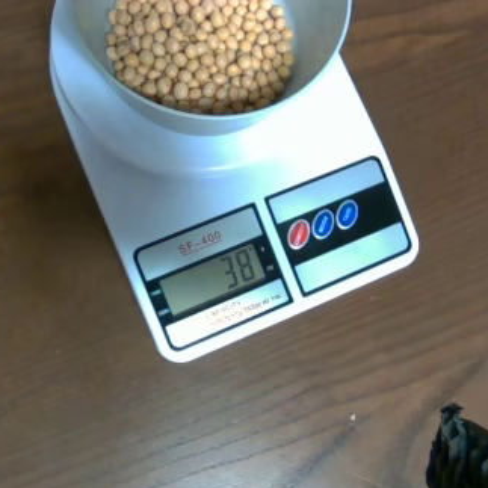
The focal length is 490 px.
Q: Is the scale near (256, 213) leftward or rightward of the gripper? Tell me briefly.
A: Right, that's it.
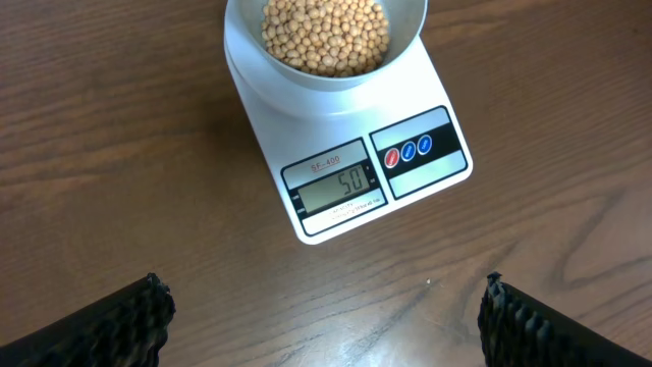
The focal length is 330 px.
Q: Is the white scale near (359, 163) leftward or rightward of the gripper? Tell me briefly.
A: Right, that's it.
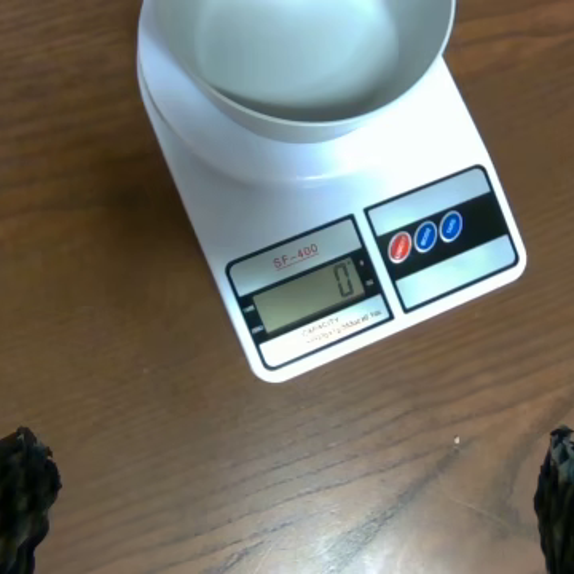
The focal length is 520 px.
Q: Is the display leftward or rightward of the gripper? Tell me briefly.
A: Right, that's it.
